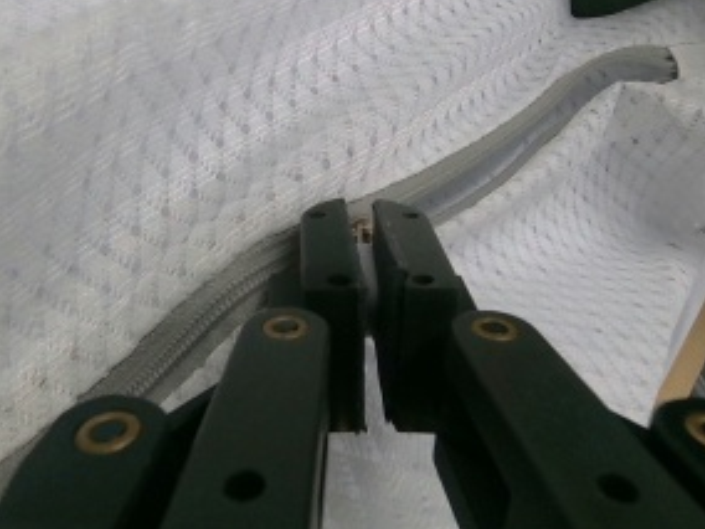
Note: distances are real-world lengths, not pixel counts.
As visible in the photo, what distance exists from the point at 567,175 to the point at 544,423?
0.422ft

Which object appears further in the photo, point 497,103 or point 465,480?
point 497,103

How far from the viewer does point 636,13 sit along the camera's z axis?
7.47 inches

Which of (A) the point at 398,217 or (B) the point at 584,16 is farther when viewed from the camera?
(B) the point at 584,16

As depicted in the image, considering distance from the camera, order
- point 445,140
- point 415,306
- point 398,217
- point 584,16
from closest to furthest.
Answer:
point 415,306 → point 398,217 → point 445,140 → point 584,16

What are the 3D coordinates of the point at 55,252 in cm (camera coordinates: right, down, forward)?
(-4.9, -0.2, 8.7)

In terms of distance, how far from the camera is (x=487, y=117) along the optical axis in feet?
0.533

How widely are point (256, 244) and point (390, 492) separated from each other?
5.8cm

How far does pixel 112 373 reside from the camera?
0.090 metres

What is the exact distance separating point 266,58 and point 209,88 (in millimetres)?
18

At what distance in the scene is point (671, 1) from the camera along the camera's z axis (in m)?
0.190

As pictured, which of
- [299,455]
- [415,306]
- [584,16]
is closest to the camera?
[299,455]

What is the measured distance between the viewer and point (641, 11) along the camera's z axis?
7.46 inches

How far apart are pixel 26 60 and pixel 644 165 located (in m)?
0.173

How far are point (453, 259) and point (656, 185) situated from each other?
0.276 feet

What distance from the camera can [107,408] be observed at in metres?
0.062

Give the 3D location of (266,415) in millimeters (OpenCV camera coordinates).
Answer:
(-10, 17, 60)

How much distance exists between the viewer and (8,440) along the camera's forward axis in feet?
0.265

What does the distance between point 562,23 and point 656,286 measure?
0.306 ft

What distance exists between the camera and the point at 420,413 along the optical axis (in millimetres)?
87

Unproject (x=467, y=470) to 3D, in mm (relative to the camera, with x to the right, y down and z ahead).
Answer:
(16, 28, 74)

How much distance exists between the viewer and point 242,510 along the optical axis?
0.049m
